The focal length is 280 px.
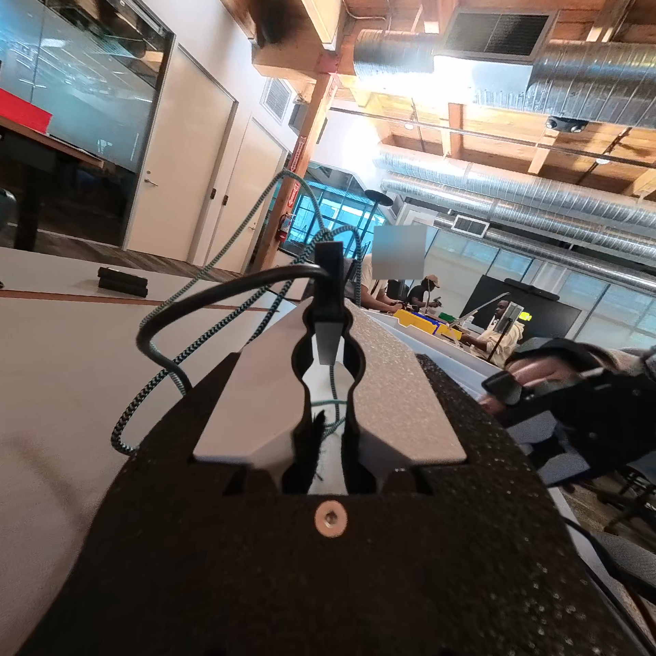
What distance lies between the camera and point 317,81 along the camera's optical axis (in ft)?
10.976

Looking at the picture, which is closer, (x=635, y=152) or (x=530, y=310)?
(x=635, y=152)

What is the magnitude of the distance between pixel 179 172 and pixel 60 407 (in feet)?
14.659

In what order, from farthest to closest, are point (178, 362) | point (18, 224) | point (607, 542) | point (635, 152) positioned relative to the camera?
point (635, 152), point (18, 224), point (607, 542), point (178, 362)

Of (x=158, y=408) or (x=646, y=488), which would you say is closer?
(x=158, y=408)

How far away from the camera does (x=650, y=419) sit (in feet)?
0.646

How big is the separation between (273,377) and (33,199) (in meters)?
2.038

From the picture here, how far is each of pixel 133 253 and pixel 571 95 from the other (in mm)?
4535

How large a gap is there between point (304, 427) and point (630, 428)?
26.6 cm

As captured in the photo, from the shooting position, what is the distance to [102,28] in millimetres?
2575

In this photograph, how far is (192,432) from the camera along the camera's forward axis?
0.226ft

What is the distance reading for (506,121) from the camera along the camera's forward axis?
3.611 meters

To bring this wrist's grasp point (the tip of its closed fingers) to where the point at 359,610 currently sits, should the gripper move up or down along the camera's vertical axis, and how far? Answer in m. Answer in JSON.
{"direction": "down", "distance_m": 0.056}

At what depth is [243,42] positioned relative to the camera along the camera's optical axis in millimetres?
3541

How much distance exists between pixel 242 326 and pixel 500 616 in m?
0.463

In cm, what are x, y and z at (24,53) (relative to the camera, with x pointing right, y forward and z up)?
(-252.1, 228.9, 228.6)

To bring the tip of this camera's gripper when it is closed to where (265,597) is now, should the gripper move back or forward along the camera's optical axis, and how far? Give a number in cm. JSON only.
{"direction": "back", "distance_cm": 11.1}

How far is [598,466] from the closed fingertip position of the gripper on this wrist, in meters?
0.256

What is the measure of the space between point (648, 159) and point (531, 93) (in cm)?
264.1

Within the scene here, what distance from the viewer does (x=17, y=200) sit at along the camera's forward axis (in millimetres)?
2690

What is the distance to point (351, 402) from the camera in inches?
3.02

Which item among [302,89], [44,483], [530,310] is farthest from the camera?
[530,310]

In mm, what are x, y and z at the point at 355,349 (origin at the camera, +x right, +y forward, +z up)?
(10, 99, -8)

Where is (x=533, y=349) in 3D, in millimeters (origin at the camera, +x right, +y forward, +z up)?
(192, 257, -20)

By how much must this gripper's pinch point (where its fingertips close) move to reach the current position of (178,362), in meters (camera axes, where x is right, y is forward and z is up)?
(-0.108, 0.047, -0.040)

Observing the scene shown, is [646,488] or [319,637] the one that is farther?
[646,488]

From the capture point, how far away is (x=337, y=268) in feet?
0.340
